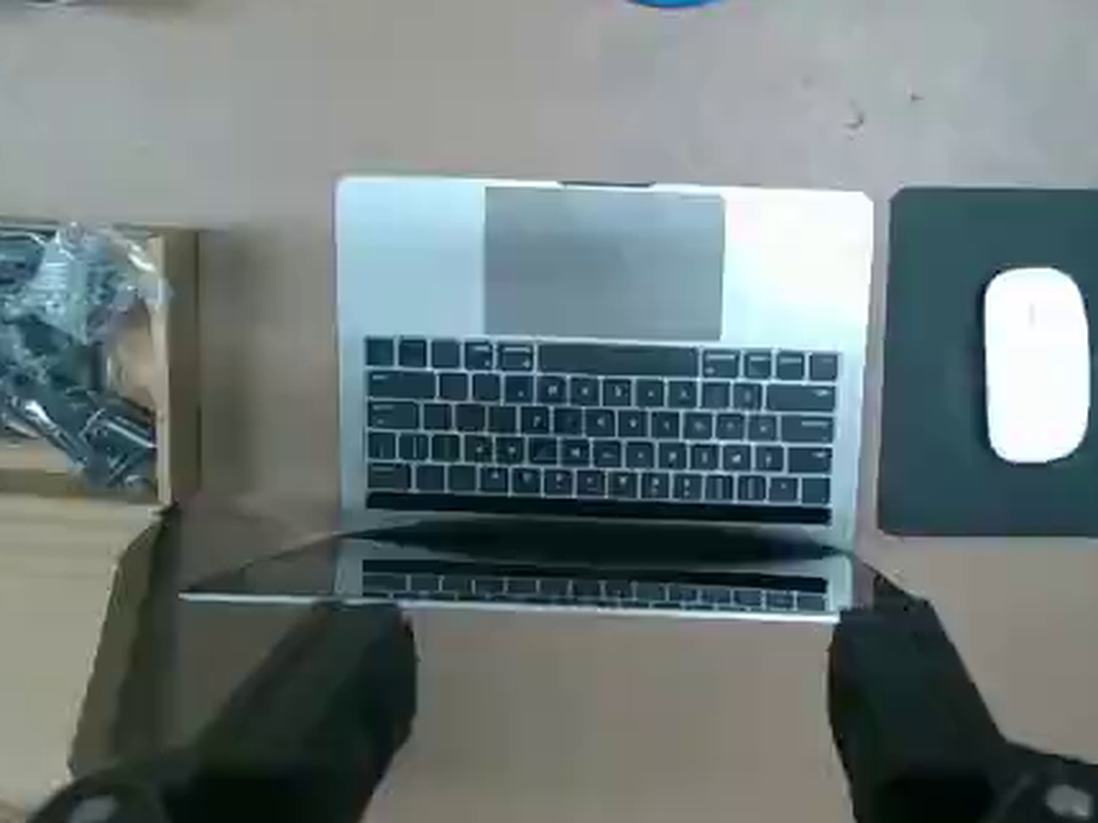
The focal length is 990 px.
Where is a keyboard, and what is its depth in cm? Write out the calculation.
Location: (683, 433)
Opposite edges: (368, 422), (833, 438)
Size in the image = sqrt((833 - 368)**2 + (438 - 422)**2) = 465 px
True size ~ 27.3 cm
Distance = focal length * true size / size in the image = 990 * 27.3 / 465 = 58.1 cm
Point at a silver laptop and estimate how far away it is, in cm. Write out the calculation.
Location: (568, 353)
Opposite edges: (341, 349), (864, 371)
Size in the image = sqrt((864 - 341)**2 + (371 - 349)**2) = 523 px
True size ~ 30.4 cm
Distance = focal length * true size / size in the image = 990 * 30.4 / 523 = 57.5 cm
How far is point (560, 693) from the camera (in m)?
0.61
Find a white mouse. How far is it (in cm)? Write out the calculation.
Location: (1040, 392)
Opposite edges: (1036, 267), (1036, 463)
Size in the image = 463 - 267 = 196 px
True size ~ 11.4 cm
Distance = focal length * true size / size in the image = 990 * 11.4 / 196 = 57.6 cm
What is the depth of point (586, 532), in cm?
57.9
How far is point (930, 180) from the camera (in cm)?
56.4
